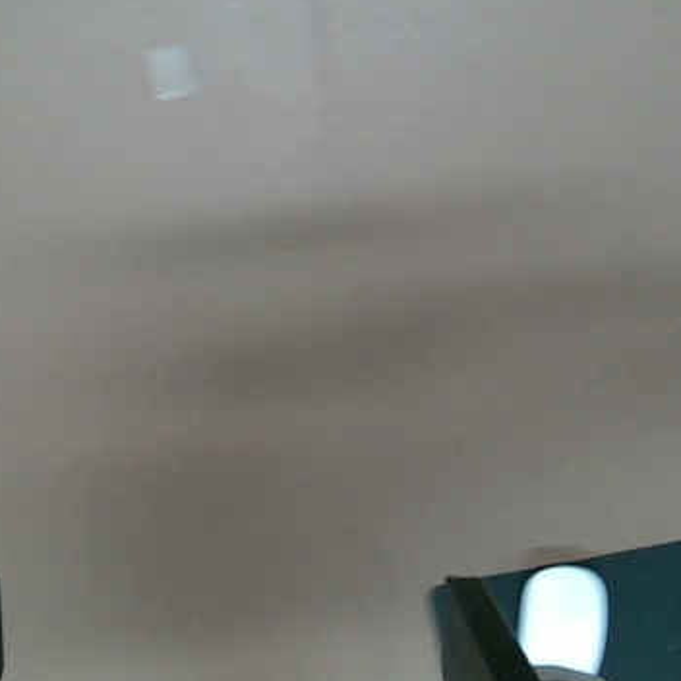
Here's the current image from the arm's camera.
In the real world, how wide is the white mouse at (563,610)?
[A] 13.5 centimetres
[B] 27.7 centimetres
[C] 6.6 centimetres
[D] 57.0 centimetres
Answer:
C
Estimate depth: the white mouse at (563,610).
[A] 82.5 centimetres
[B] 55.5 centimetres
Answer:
B
